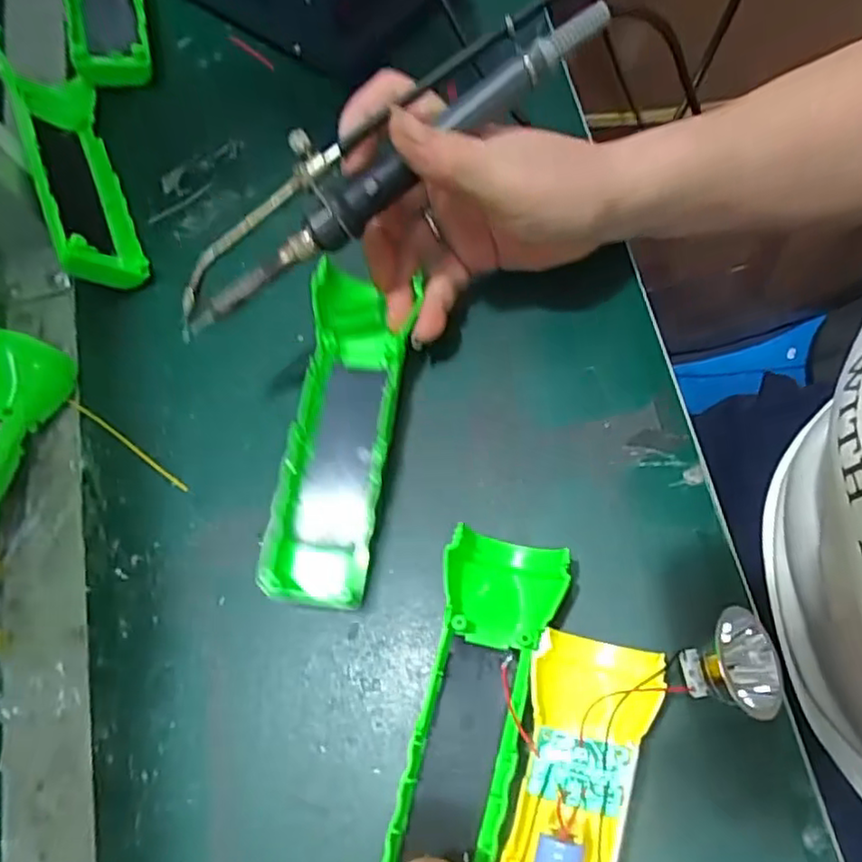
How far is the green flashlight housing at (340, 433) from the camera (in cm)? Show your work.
Opposite edges: (366, 280), (304, 604)
Actual span: about 15.6 cm
Span in the image = sqrt((366 - 304)^2 + (604 - 280)^2) = 330 px
Focal length: about 660 px
Depth = focal length * actual span / span in the image = 660 * 15.6 / 330 = 31.2 cm
